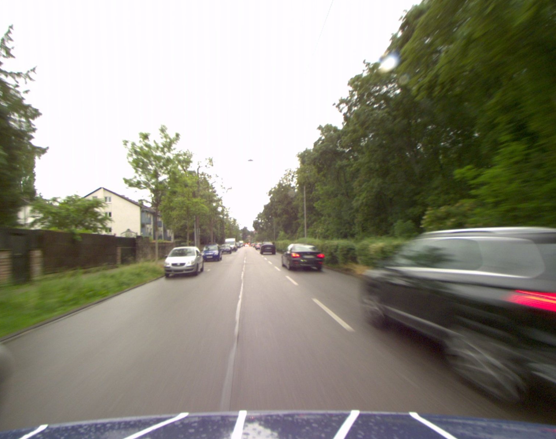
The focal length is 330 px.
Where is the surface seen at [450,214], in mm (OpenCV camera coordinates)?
(8948, -200, 18709)

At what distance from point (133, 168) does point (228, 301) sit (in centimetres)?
1382

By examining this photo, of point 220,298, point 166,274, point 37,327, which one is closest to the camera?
point 37,327

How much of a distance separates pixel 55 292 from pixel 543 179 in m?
21.3

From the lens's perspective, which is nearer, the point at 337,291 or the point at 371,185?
the point at 337,291

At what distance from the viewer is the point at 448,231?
18052 mm

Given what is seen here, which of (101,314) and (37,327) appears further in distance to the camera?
(101,314)

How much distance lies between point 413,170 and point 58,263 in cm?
2948

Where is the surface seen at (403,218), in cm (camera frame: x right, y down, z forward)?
(1022, -2, 2911)

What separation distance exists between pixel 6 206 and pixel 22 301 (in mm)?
5508

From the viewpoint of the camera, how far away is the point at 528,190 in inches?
696

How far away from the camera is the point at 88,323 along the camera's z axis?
22.4ft

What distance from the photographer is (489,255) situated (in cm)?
363

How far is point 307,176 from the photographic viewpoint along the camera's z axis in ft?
194

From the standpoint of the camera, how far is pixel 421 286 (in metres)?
4.34

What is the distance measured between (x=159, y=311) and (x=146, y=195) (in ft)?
38.6

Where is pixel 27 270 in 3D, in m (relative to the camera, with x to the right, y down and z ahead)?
(-9.86, 1.97, 11.92)

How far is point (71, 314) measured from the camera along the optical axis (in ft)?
25.0

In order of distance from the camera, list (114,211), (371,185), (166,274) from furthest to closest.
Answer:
(114,211) → (371,185) → (166,274)

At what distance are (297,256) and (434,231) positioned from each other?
27.4ft

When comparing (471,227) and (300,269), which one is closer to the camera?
(300,269)

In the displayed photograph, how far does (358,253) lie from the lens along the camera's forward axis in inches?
583

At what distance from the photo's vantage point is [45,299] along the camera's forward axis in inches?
316
